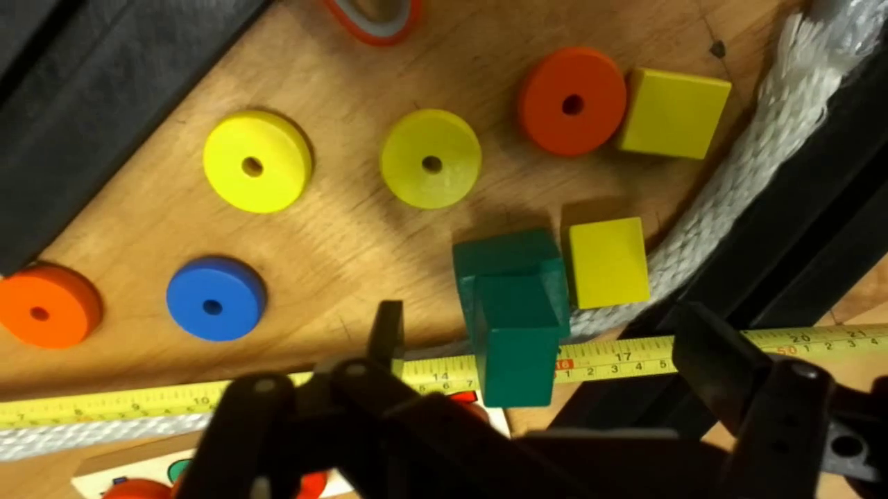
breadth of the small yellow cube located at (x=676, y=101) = 33 millimetres
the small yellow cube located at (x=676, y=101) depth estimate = 176 millimetres
